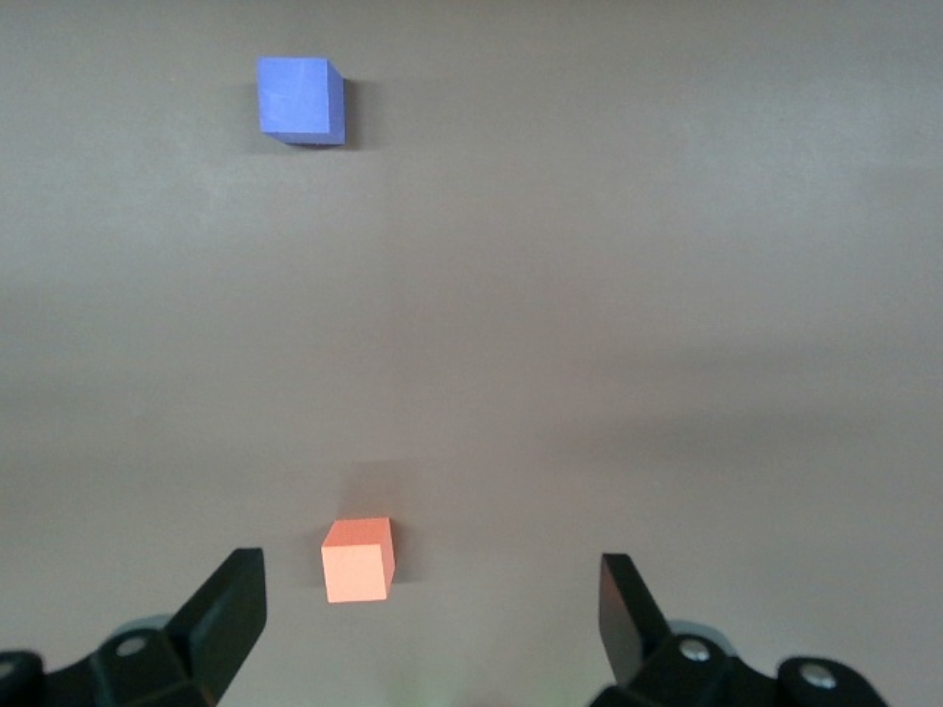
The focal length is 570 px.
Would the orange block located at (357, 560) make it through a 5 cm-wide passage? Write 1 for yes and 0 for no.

0

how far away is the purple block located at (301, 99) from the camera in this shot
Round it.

Approximately 48 cm.

